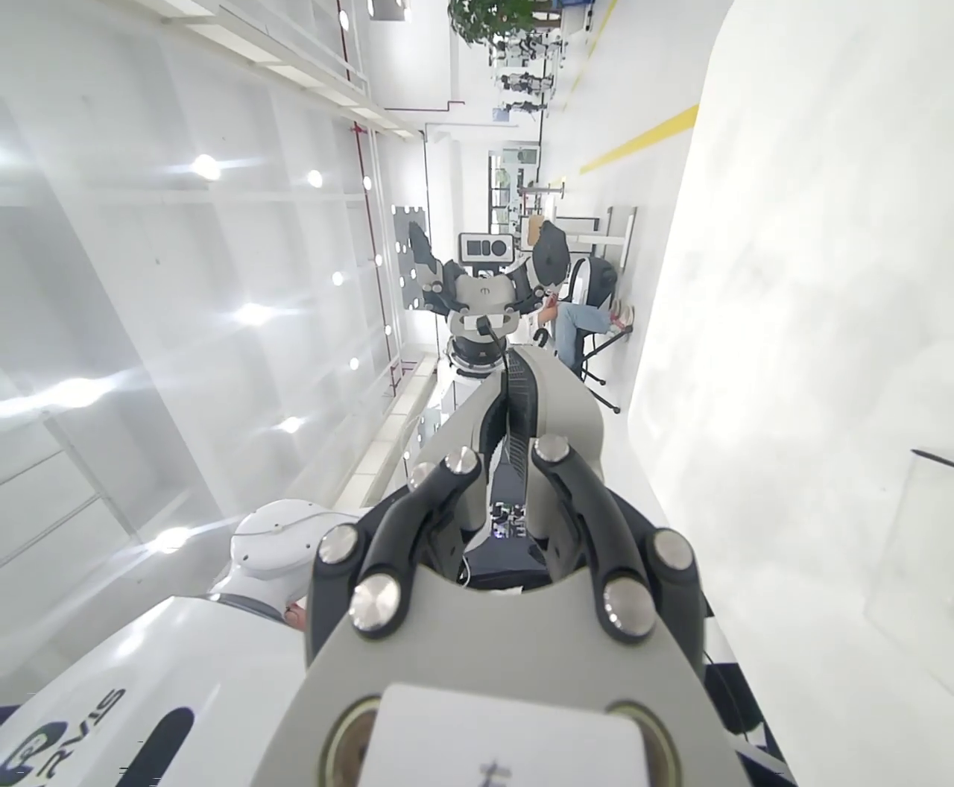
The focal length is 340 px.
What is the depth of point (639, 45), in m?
2.495
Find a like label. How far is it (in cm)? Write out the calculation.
Location: (506, 733)
Endpoints: (372, 735), (642, 735)
Size in the image = 642 − 372 = 270 px
Real size ≈ 3.5 cm
Depth = focal length × real size ÷ size in the image = 340 × 3.5 ÷ 270 = 4.4 cm
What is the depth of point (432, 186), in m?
6.560
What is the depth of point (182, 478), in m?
3.512
